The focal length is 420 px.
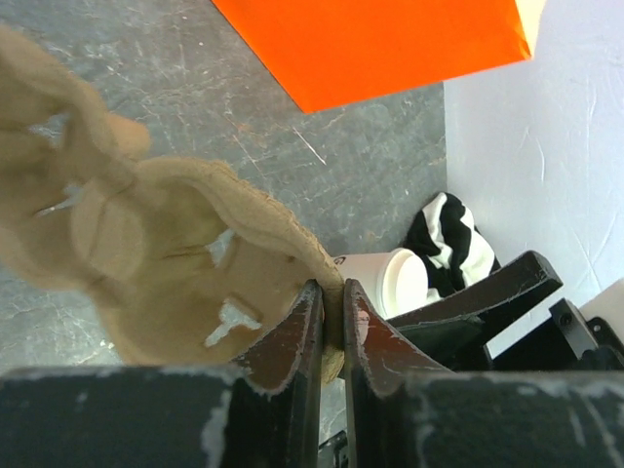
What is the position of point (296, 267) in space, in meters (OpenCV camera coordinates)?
(-0.005, 0.012, 0.151)

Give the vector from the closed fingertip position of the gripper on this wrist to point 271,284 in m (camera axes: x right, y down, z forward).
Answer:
(-0.023, 0.000, 0.013)

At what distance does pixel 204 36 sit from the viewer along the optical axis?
0.424 metres

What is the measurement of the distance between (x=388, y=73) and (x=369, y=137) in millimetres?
207

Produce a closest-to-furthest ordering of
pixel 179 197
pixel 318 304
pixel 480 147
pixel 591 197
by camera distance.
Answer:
pixel 318 304 < pixel 179 197 < pixel 591 197 < pixel 480 147

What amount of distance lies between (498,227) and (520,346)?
64.5 cm

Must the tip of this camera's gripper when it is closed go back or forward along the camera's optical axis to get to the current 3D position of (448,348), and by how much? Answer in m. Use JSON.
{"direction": "forward", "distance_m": 0.040}

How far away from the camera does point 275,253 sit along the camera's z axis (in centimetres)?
15.2

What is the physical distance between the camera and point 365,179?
614 mm

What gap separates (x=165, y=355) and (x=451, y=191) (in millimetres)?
747

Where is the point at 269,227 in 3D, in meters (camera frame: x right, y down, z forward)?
(-0.014, -0.002, 0.139)

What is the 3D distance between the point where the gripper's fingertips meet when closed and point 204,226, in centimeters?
5.9

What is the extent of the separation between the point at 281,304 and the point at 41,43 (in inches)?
12.04

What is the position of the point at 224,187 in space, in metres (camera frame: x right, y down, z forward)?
(-0.029, -0.015, 0.143)

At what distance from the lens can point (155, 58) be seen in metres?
0.391

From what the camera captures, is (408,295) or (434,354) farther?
(408,295)

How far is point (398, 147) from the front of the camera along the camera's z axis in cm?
67.6

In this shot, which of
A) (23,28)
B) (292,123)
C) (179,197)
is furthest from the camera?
(292,123)

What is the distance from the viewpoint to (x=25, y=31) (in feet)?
1.054

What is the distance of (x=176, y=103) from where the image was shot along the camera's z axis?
40.5cm

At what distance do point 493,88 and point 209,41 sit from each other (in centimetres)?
55.5

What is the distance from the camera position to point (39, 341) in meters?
0.331

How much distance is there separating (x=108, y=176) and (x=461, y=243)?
0.615m

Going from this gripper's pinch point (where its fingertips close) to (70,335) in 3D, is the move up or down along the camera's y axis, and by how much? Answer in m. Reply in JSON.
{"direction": "down", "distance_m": 0.062}

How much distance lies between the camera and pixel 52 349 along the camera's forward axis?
336 mm

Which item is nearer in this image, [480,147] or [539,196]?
[539,196]

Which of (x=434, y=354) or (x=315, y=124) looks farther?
(x=315, y=124)
